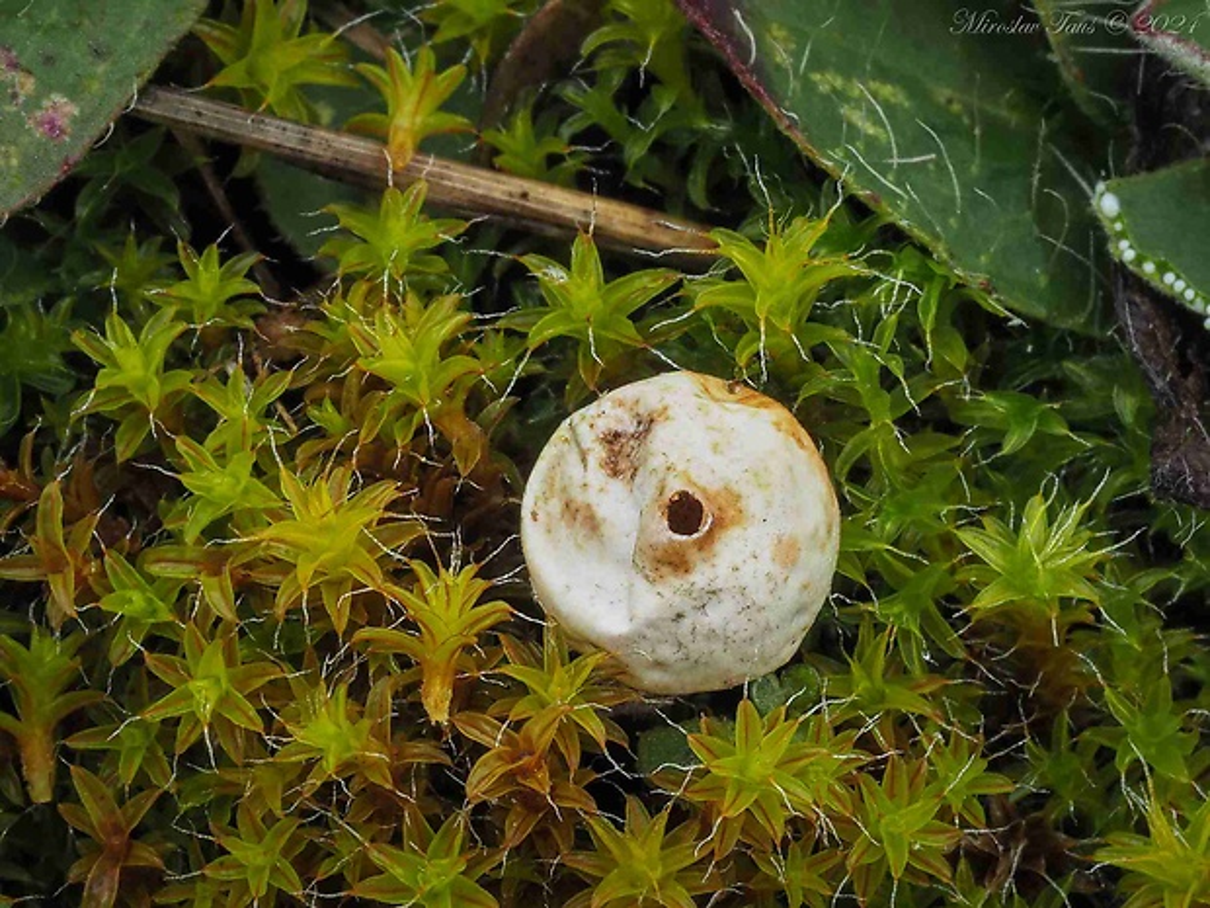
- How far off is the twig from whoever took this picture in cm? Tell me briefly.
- Around 7.8 centimeters.
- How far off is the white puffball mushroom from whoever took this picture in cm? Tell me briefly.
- Around 6.5 centimeters.
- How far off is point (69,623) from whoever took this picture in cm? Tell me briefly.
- Around 7.5 centimeters.
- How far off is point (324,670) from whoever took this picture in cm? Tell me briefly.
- Around 7.1 centimeters.
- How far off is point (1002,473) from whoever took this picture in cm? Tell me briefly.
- Around 7.7 centimeters.
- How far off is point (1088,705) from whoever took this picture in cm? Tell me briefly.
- Around 7.5 centimeters.
